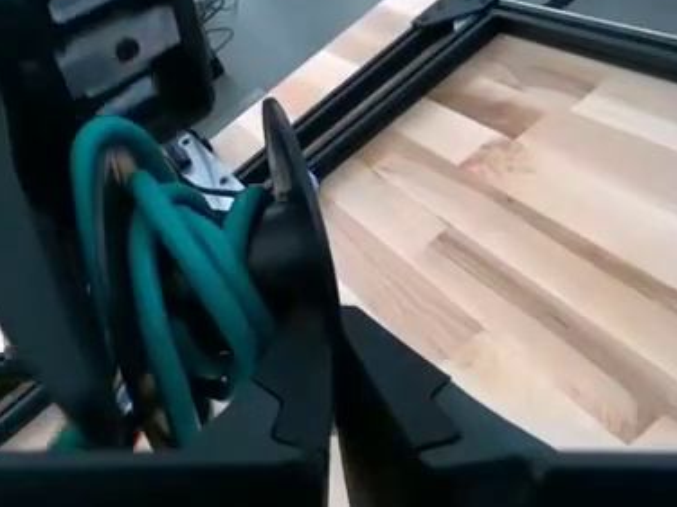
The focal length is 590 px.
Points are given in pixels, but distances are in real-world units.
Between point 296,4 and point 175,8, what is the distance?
8.963ft

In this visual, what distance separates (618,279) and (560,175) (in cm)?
9.7

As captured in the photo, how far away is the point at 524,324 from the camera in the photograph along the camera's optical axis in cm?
37.3

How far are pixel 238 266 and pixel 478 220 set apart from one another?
0.355 m

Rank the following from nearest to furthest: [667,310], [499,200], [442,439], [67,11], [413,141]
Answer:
[442,439]
[67,11]
[667,310]
[499,200]
[413,141]

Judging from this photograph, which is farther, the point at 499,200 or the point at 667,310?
the point at 499,200

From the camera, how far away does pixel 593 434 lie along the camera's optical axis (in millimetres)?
321

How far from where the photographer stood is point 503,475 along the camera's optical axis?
0.046 m

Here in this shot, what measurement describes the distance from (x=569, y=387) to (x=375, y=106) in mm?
306

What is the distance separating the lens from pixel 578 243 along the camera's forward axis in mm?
392

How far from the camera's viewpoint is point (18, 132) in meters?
0.104

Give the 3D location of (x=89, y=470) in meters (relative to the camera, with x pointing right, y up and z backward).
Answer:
(-0.015, -0.013, -0.033)

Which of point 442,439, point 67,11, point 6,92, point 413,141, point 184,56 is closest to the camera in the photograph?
point 442,439

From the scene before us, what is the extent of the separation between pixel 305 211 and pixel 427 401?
0.047 meters

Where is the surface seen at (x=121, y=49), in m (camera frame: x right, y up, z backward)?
(-0.053, 0.050, -0.136)

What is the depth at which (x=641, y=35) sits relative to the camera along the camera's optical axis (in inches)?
17.95

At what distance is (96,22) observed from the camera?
0.427 feet

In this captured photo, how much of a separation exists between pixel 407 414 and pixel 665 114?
43.7 cm

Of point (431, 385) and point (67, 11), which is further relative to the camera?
point (67, 11)

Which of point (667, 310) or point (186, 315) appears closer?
point (186, 315)

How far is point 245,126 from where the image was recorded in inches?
25.19

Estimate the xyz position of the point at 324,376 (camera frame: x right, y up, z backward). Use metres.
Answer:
(-0.002, -0.016, -0.076)

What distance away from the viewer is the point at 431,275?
423 mm
